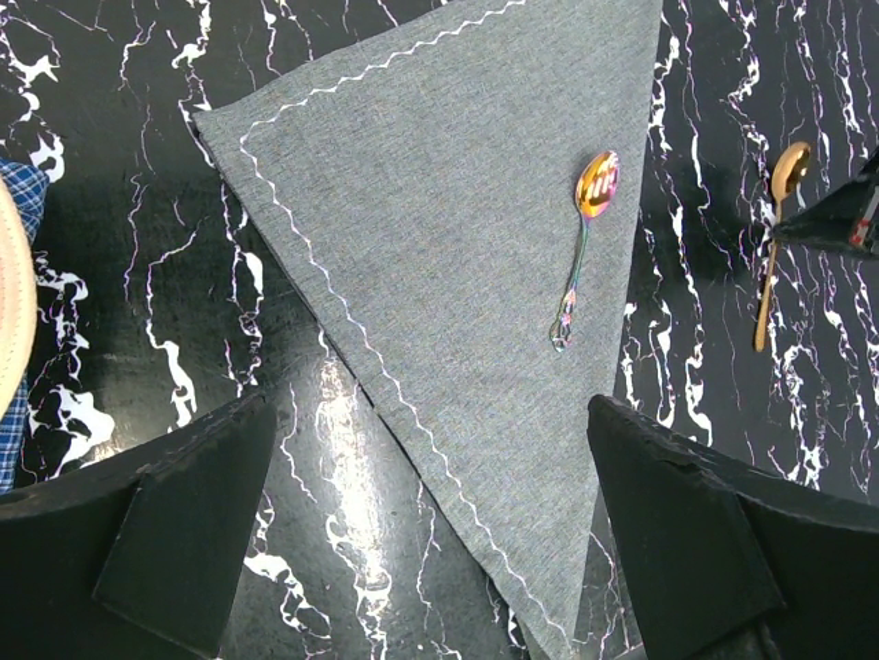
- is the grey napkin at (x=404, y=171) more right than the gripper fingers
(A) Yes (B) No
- (B)
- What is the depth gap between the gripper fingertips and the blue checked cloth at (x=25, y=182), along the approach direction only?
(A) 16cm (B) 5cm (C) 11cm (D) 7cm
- (C)
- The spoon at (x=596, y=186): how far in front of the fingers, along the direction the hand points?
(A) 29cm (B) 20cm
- (A)
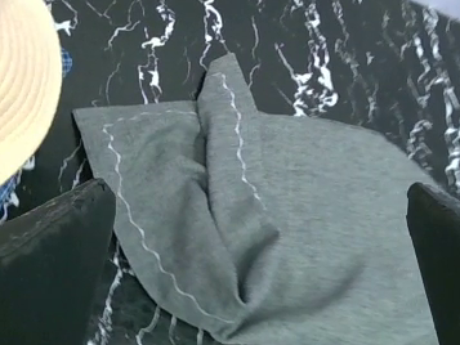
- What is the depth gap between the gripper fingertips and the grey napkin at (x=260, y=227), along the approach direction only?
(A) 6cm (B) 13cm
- (B)
